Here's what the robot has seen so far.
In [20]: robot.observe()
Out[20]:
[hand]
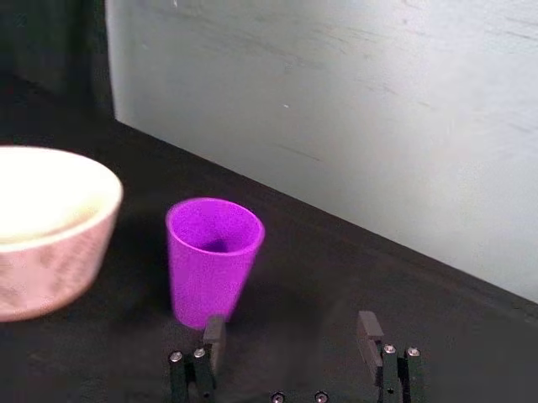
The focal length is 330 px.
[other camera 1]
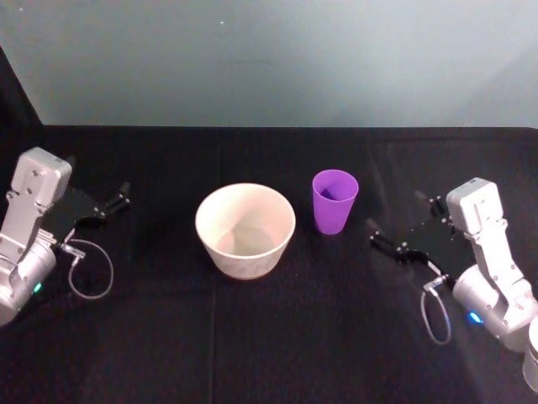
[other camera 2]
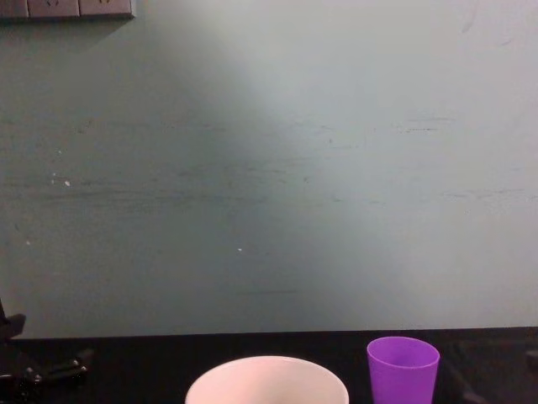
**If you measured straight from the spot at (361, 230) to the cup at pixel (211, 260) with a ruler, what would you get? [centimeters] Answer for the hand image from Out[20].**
roughly 26.8 centimeters

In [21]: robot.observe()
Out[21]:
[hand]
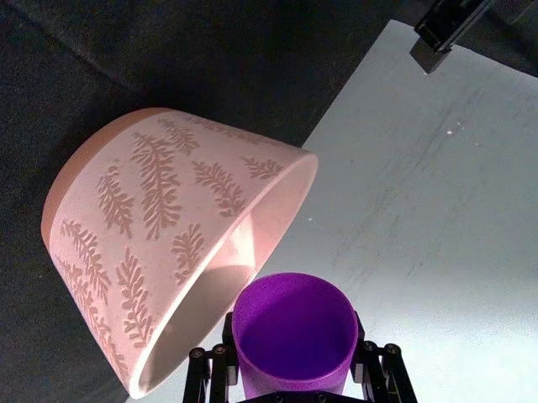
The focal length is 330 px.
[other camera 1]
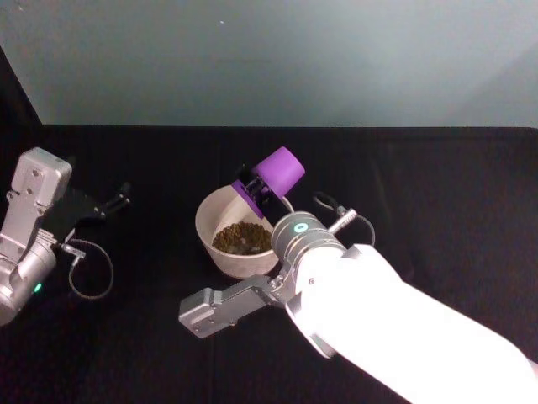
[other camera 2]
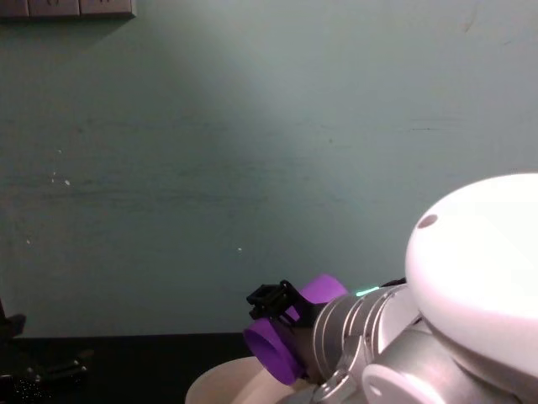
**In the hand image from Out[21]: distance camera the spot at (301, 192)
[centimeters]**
roughly 19.3 centimeters

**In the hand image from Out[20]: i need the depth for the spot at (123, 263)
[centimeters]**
roughly 29.1 centimeters

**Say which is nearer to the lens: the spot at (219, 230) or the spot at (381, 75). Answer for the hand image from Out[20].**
the spot at (219, 230)

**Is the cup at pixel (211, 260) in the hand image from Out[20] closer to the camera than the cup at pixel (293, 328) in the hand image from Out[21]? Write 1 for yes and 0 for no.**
0

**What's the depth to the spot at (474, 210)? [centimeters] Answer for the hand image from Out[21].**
roughly 68.3 centimeters

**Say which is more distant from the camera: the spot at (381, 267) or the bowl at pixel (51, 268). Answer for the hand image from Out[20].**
the spot at (381, 267)

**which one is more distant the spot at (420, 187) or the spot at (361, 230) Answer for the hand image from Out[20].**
the spot at (420, 187)

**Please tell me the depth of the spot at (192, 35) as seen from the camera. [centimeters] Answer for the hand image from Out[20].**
roughly 76.2 centimeters

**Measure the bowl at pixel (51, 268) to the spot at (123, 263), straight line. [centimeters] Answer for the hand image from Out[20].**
roughly 9.7 centimeters

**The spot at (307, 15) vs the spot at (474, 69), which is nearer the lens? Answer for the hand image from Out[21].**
the spot at (307, 15)

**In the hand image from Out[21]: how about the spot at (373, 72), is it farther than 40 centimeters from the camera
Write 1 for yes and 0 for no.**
1

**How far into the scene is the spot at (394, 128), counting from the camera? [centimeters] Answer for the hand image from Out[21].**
roughly 72.9 centimeters

